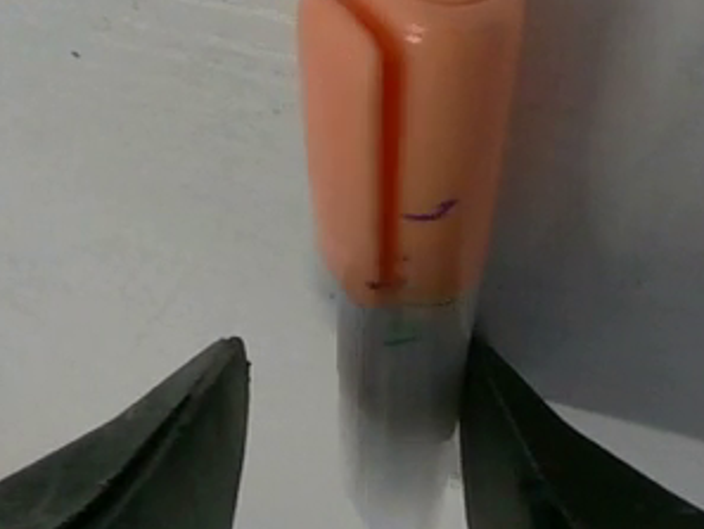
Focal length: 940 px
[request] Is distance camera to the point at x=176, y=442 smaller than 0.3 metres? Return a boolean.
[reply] True
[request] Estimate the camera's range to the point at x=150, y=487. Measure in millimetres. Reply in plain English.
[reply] The camera sees the point at x=150, y=487 at a depth of 95 millimetres.
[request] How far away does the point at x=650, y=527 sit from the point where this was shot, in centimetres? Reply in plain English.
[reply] The camera sees the point at x=650, y=527 at a depth of 8 centimetres.
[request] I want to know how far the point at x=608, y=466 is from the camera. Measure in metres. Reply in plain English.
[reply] The point at x=608, y=466 has a depth from the camera of 0.09 metres.
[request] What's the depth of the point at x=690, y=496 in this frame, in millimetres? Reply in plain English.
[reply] In this image, the depth of the point at x=690, y=496 is roughly 144 millimetres.
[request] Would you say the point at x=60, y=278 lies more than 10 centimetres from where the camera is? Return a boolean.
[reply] True
